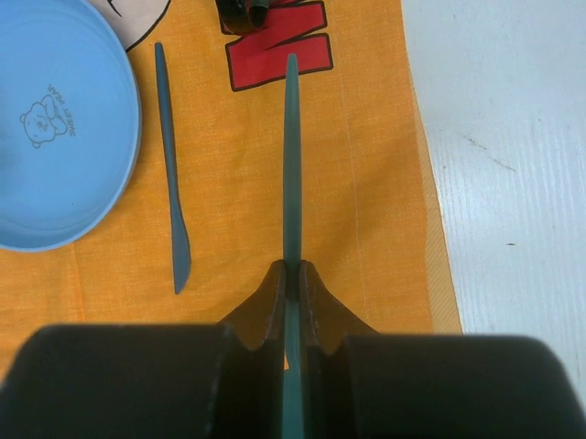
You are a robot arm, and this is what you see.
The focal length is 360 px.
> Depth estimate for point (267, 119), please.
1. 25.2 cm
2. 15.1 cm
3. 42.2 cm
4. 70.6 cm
1
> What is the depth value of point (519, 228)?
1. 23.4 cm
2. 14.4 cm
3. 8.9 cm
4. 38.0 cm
1
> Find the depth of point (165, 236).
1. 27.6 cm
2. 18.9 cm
1
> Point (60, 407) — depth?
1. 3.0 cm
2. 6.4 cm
1
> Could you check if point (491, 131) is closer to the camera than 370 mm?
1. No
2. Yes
2
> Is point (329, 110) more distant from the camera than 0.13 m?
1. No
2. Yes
2
